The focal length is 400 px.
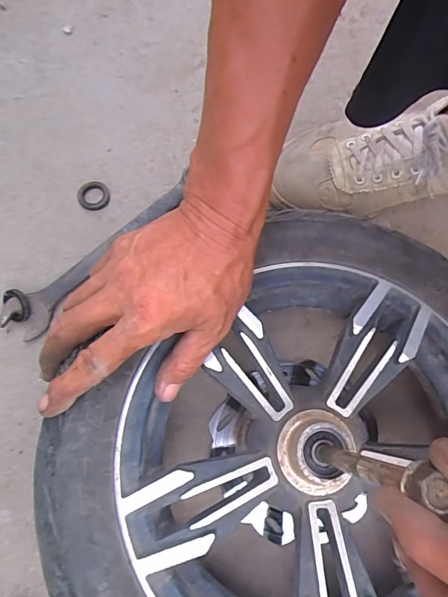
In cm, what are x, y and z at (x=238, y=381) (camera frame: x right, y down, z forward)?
(1.1, 6.0, 29.3)

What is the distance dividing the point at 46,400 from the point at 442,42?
0.328 m

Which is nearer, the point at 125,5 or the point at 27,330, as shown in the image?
the point at 27,330

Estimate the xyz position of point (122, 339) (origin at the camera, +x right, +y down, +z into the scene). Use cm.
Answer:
(-6.3, 2.5, 25.1)

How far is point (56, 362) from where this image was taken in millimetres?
287

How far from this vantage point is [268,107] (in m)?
0.228

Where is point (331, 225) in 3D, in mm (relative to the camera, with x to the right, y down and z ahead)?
(86, -58, 323)

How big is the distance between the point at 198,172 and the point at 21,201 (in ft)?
0.791

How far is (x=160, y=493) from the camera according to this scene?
10.23 inches

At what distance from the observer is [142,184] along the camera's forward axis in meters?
0.424

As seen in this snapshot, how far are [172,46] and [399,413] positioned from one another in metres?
0.472

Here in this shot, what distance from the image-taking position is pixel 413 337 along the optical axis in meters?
0.304

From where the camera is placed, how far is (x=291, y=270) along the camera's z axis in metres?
0.316

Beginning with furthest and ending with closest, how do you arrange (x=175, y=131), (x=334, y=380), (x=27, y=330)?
(x=175, y=131) > (x=27, y=330) > (x=334, y=380)

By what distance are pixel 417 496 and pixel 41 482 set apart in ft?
0.740

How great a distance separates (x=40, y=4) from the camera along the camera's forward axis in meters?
0.491

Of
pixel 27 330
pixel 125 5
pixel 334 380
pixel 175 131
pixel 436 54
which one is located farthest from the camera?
pixel 125 5

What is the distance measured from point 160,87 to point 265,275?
0.940 feet

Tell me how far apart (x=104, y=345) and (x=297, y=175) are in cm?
25.7

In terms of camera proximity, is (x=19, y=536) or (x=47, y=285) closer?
(x=19, y=536)

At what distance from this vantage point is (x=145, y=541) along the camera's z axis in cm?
25.4

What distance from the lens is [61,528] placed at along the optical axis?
246 millimetres

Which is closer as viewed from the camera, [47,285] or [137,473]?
[137,473]
